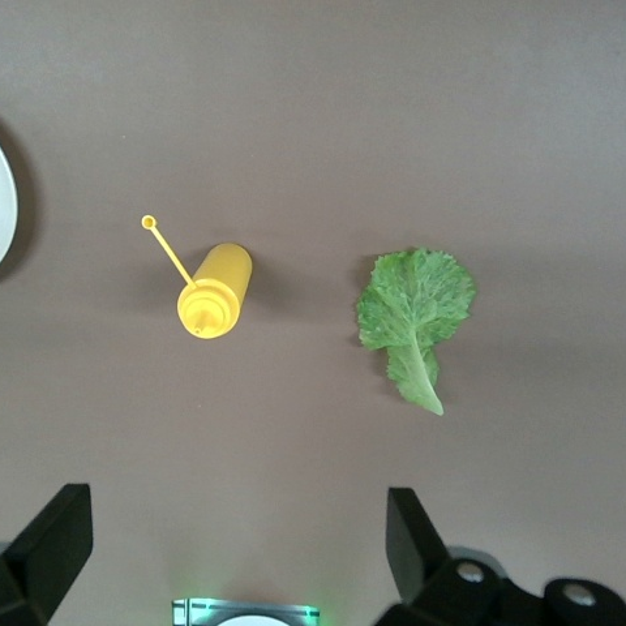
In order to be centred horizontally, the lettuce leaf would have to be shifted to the left.
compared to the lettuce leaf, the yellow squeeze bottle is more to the left in this shot.
